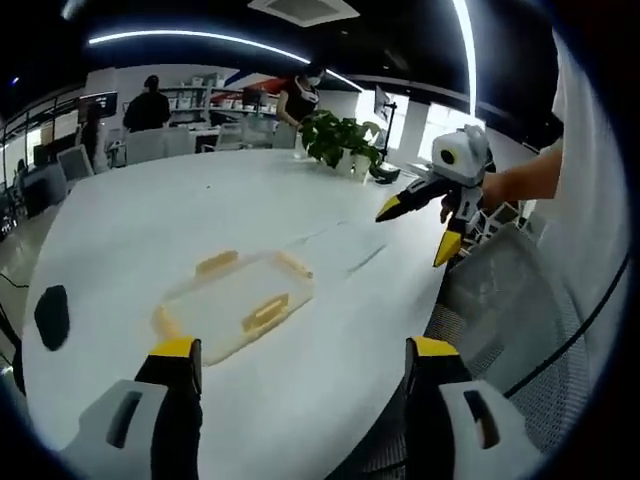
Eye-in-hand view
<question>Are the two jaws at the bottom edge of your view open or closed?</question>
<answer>Open, spread apart</answer>
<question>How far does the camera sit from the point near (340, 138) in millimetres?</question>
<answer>Approx. 766 millimetres</answer>
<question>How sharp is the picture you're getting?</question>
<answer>Somewhat soft and blurry</answer>
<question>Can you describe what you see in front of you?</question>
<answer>A white table in an office holds a shallow tray-like object with tan edges, a dark object and leafy green plants, while someone at the right holds a yellow-tipped gripper and other people are in the background.</answer>
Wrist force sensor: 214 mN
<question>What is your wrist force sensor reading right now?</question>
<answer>My wrist force sensor reads 214 mN.</answer>
